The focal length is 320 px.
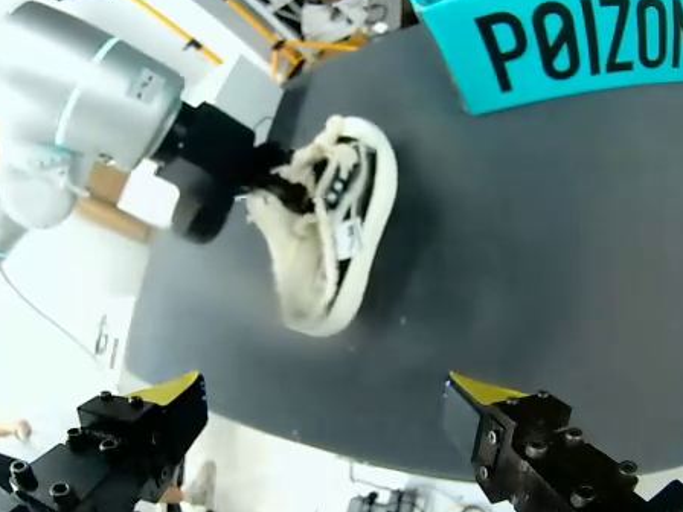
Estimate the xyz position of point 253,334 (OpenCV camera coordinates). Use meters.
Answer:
(-0.116, 0.104, 0.411)

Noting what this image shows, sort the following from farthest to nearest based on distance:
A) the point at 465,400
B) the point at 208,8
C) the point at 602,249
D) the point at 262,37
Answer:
1. the point at 262,37
2. the point at 208,8
3. the point at 602,249
4. the point at 465,400

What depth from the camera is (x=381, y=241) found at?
1.156 feet

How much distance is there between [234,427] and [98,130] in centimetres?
149.2

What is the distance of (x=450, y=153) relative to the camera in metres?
0.343

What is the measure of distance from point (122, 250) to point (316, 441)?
149.2 cm

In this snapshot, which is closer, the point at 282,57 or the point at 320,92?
the point at 320,92

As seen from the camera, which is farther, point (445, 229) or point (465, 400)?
point (445, 229)

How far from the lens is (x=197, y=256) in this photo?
58.2cm

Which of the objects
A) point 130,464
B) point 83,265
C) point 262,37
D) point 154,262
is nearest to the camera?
point 130,464

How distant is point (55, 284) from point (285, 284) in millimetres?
1413

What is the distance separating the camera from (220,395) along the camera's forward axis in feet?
1.329

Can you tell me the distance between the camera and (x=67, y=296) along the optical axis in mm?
1077

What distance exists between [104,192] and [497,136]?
152.5cm

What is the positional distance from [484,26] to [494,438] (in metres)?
0.325

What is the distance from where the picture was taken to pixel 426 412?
0.254 metres

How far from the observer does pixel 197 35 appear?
170.3cm

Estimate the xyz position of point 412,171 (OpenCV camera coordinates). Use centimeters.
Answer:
(8.3, -9.9, 36.5)

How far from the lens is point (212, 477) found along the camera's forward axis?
4.099 ft

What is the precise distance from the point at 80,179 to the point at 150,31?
82.34 inches

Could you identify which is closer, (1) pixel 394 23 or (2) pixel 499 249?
(2) pixel 499 249

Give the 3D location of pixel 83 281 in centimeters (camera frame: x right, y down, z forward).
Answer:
(-119.9, 10.6, 115.0)

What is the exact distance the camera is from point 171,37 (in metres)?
1.537
